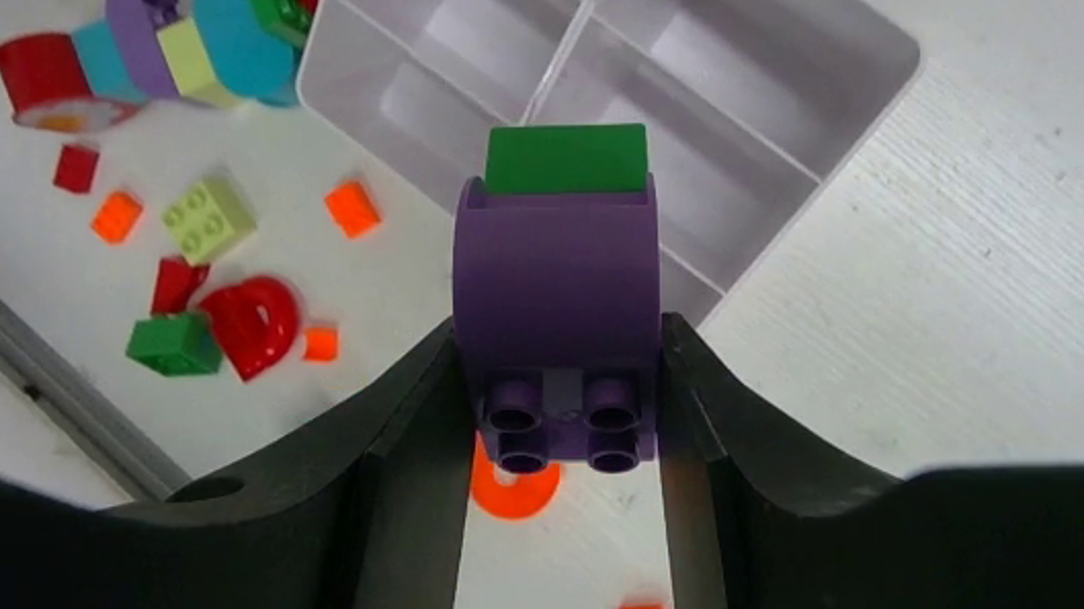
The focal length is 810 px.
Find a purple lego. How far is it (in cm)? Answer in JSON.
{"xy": [558, 271], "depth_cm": 12.5}
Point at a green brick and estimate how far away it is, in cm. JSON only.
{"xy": [531, 158], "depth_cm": 15.8}
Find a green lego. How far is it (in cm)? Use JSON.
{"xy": [175, 345], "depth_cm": 39.5}
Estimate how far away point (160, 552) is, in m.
0.04
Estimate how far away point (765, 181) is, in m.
0.36
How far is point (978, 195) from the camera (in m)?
0.35
